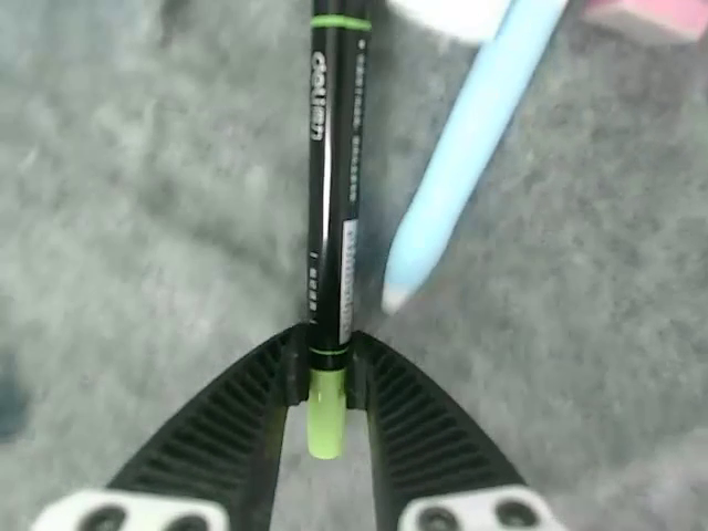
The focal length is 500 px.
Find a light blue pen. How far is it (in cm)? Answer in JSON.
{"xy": [498, 80], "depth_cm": 9.7}
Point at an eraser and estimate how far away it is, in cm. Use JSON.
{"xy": [655, 22], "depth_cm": 8.6}
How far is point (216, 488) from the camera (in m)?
0.08
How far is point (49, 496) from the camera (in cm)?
14.2
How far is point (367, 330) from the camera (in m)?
0.12
